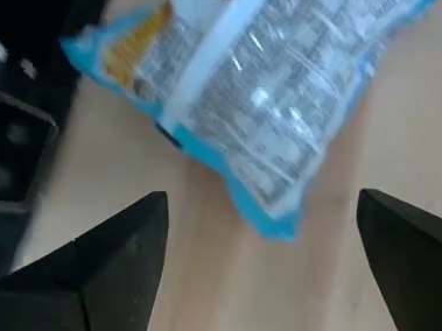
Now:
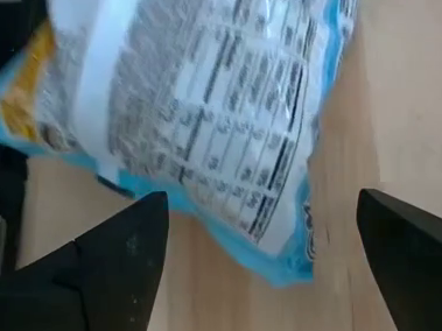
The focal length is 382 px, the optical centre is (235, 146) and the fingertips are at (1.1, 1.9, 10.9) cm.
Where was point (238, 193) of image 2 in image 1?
[269, 173]
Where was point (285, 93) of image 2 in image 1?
[322, 118]
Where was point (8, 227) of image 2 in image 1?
[58, 132]
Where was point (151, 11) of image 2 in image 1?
[254, 31]
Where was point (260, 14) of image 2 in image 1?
[326, 60]
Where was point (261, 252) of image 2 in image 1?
[266, 215]
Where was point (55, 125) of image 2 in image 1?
[150, 83]
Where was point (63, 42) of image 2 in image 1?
[179, 27]
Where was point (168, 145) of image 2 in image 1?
[236, 128]
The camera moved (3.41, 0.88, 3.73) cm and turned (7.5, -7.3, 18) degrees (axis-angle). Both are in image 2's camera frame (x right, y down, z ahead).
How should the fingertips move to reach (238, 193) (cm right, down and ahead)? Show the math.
Match in image 1: (269, 173)
Lens distortion: small
Corrected for the turn = (269, 173) rotated by (-7.5, 7.3, -18) degrees = (334, 204)
Shift in x = 334 - 238 = 96 px
Pixels from centre = 334 - 235 = 99 px
Depth = (focal length × move right - pixels from centre × move ahead) / shift = (382 × 3.41 - 99 × 3.73) / 96 = (1302.62 - 369.27) / 96 = 933.35 / 96 = 9.7 cm
Right of the camera = (x - centre x) × depth / focal length = (238 - 235) × 9.7 / 382 = 0.1 cm
Down from the camera = (y - centre y) × depth / focal length = (193 - 146) × 9.7 / 382 = 1.2 cm
Offset = (right, down, depth) - fingertips = (0.1, 1.2, 9.7) - (1.1, 1.9, 10.9) = (-1.0, -0.7, -1.2) cm
Between the fingers? maybe
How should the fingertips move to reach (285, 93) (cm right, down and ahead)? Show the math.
Match in image 1: (322, 118)
Lens distortion: small
Corrected for the turn = (322, 118) rotated by (-7.5, 7.3, -18) degrees = (368, 133)
Shift in x = 368 - 285 = 83 px
Pixels from centre = 368 - 235 = 133 px
Depth = (focal length × move right - pixels from centre × move ahead) / shift = (382 × 3.41 - 133 × 3.73) / 83 = (1302.62 - 496.09) / 83 = 806.53 / 83 = 9.7 cm
Right of the camera = (x - centre x) × depth / focal length = (285 - 235) × 9.7 / 382 = 1.3 cm
Down from the camera = (y - centre y) × depth / focal length = (93 - 146) × 9.7 / 382 = -1.3 cm
Offset = (right, down, depth) - fingertips = (1.3, -1.3, 9.7) - (1.1, 1.9, 10.9) = (0.2, -3.2, -1.2) cm
Between the fingers? no
